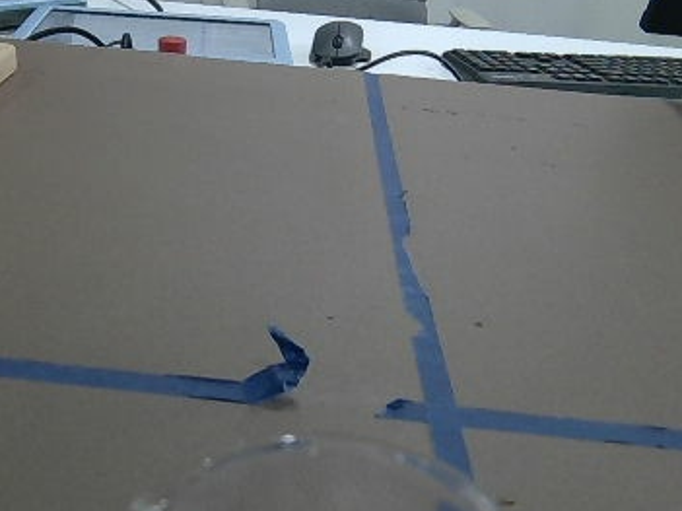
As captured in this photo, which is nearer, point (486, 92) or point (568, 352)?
point (568, 352)

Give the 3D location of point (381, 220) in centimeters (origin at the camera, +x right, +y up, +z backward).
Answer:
(1.8, 1.6, -41.8)

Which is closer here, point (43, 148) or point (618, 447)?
point (618, 447)

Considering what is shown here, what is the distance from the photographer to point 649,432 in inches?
11.74

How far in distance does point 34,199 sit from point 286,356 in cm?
16.4

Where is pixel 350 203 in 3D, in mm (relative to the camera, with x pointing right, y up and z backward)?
(4, 25, -429)

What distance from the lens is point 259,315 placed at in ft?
1.07

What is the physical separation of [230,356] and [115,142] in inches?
7.95

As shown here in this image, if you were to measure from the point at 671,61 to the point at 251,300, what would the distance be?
3.269ft

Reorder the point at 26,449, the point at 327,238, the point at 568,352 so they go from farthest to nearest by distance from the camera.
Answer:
the point at 327,238 → the point at 568,352 → the point at 26,449

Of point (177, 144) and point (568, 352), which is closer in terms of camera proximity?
point (568, 352)

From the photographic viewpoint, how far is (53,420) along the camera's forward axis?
25.8cm

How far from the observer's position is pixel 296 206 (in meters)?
0.42

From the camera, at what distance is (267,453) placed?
9.97 inches

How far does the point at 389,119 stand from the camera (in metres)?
0.55

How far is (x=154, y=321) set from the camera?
31.3 centimetres

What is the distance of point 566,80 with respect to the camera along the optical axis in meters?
1.04

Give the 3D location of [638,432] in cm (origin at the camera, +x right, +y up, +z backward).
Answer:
(9.2, -5.5, -29.7)

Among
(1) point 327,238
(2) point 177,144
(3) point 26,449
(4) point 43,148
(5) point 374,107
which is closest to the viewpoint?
(3) point 26,449

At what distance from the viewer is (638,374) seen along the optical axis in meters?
0.33

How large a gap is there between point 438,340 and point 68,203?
0.17m

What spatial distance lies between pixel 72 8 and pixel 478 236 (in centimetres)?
77.4

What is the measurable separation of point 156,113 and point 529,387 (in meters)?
0.29
